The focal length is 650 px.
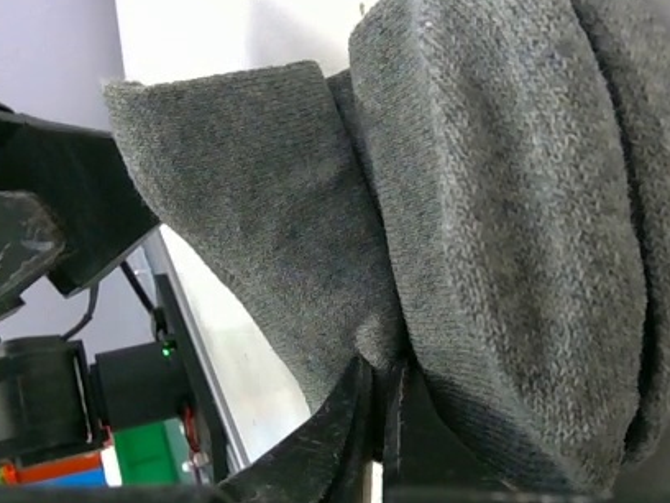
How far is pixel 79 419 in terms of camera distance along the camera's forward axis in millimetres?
460

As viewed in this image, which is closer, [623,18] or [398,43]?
[623,18]

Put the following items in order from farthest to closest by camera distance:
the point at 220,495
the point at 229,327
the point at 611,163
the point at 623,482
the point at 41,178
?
1. the point at 229,327
2. the point at 41,178
3. the point at 623,482
4. the point at 611,163
5. the point at 220,495

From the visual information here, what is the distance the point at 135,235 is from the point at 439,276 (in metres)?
0.142

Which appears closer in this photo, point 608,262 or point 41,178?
point 608,262

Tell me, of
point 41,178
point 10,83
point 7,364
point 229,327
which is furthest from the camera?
point 10,83

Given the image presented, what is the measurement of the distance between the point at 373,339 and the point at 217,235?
3.8cm

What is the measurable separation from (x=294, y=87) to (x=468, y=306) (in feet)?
0.240

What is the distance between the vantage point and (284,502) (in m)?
0.070

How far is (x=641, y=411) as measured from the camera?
78 millimetres

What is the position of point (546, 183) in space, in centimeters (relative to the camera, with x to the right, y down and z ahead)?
(2.4, -0.8, 7.2)

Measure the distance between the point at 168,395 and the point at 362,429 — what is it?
0.422 metres

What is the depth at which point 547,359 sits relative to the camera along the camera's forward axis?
0.077 meters

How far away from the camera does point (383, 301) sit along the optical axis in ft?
0.446

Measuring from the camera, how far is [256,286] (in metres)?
0.139

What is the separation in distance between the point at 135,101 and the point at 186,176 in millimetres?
16

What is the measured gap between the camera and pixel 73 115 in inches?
26.48

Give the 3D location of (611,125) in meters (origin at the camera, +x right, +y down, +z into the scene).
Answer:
(0.030, -0.014, 0.069)

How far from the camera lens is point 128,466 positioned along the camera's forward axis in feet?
2.453

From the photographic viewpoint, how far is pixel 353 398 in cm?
11.1

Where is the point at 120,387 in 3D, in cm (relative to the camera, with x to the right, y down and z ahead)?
(-15.4, 9.8, 48.1)

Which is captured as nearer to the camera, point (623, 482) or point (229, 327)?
point (623, 482)

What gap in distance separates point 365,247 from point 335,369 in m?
0.028
